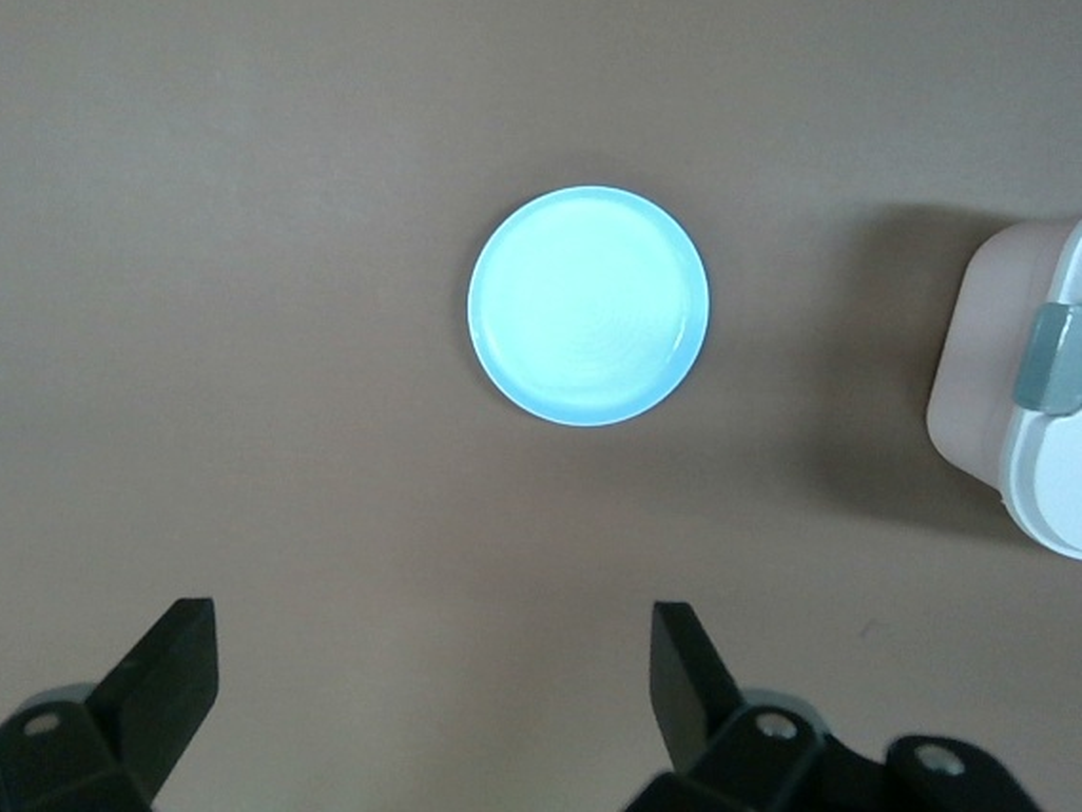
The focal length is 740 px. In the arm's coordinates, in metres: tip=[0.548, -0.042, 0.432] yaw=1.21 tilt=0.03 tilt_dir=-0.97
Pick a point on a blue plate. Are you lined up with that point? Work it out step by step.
Blue plate: pixel (588, 305)
Where the gripper would land: (477, 378)
Offset right in the image ≈ 0.089 m
Offset up in the image ≈ 0.058 m
Image right, in the arm's axes = (cos(yaw), sin(yaw)) = (cos(1.21), sin(1.21)) = (0.353, 0.936)
Image up, in the arm's axes = (-sin(yaw), cos(yaw)) = (-0.936, 0.353)
Move = offset right × image right + offset up × image up = 0.089 × (0.353, 0.936) + 0.058 × (-0.936, 0.353) = (-0.023, 0.104) m
New position = tip + move = (0.548, -0.042) + (-0.023, 0.104) = (0.525, 0.062) m
Length of the move = √((-0.023)² + 0.104²) = 0.107 m
Lined up (within 0.02 m)? 0.107 ≥ 0.02, so no
